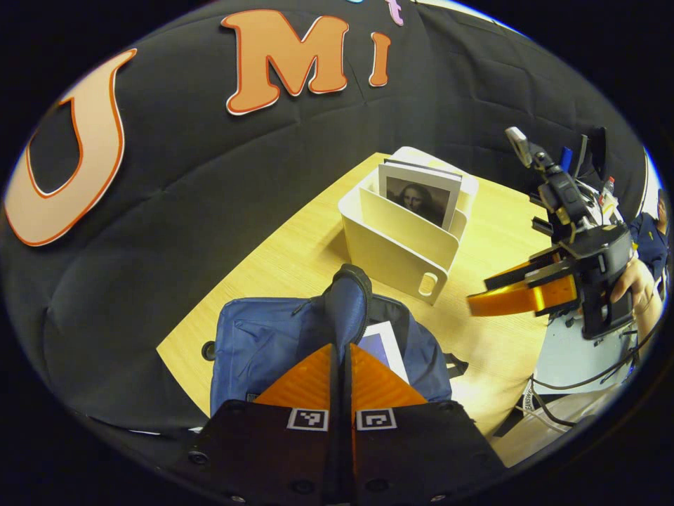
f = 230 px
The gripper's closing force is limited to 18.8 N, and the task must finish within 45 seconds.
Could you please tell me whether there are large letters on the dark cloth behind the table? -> Yes, there are large letters on the dark cloth.
I need to know: is the schoolbag at <257, 344> nearer the camera than point <485, 192> is? -> yes
From where this photo was taken, how far away is point <280, 222>? -> 64.5 cm
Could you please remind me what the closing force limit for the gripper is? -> The gripper's closing force is limited to 18.8 N.
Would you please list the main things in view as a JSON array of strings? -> ["blue bag", "cream-coloured file holder", "picture of a woman", "table", "black cloth backdrop", "large letters", "hand-held gripper", "gripper fingers", "square black-and-white markers"]
Depth of point <222, 337> from the viewer? -> 32.9 cm
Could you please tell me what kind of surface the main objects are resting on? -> A light wooden tabletop
